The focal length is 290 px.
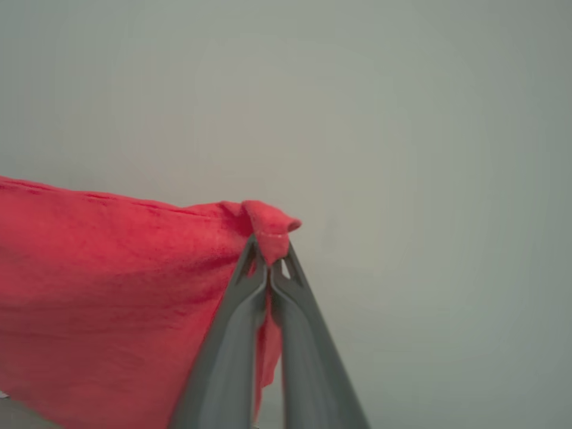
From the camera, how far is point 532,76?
0.695 feet

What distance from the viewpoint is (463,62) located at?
218mm

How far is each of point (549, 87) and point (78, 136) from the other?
54.5 centimetres

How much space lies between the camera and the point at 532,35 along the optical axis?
0.659 feet

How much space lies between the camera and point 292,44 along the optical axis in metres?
0.309

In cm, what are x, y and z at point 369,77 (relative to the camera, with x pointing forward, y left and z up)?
(30.3, -8.4, 13.8)

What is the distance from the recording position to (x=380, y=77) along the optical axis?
30.0cm

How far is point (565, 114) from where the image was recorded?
0.727 ft

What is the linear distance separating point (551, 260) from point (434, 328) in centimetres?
17.0

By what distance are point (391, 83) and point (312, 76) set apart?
0.080m

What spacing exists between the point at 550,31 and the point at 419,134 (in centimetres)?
12.9

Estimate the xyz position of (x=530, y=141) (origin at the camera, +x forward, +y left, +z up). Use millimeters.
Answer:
(251, -199, 60)

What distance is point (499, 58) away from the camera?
210 millimetres

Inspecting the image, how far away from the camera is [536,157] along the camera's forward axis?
0.265 m

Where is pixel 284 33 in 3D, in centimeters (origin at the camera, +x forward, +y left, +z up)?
(30.5, 0.2, 19.1)

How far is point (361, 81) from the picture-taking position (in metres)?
0.306

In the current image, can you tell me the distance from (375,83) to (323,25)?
0.076 metres

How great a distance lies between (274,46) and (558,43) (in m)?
0.236
